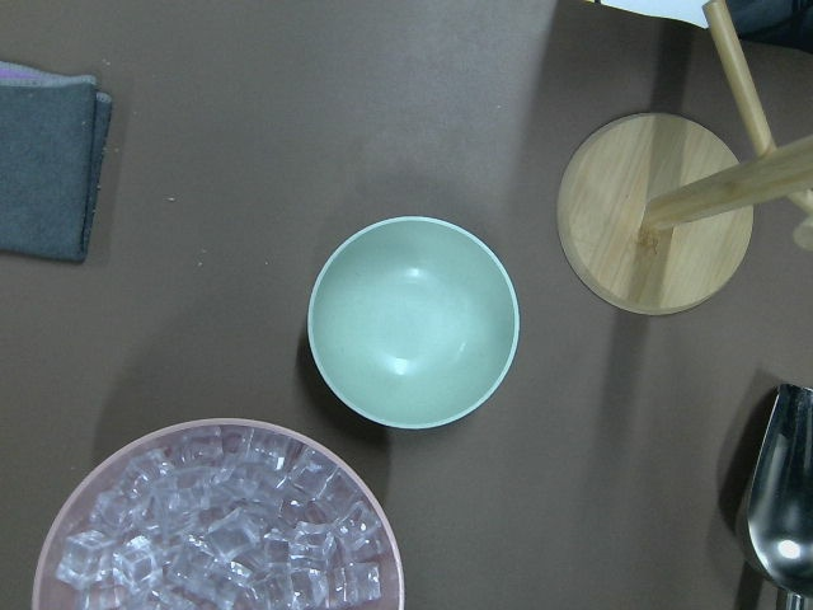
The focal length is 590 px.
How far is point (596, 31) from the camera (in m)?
0.446
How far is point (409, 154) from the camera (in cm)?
43.1
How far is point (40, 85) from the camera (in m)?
0.401
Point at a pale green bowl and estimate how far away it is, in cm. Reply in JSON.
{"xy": [413, 311], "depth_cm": 41.8}
